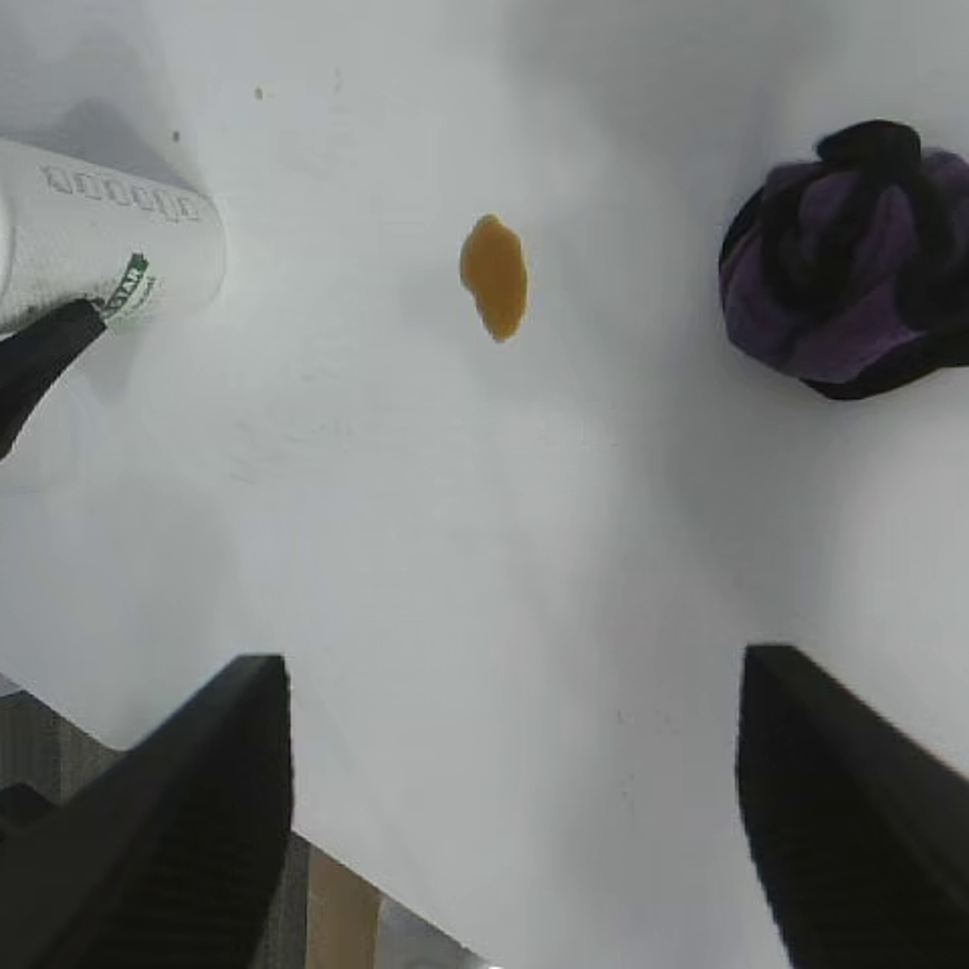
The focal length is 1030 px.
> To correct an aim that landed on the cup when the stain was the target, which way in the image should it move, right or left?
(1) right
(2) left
(1) right
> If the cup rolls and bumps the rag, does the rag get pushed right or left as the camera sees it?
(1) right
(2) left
(1) right
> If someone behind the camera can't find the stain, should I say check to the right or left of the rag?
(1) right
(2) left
(2) left
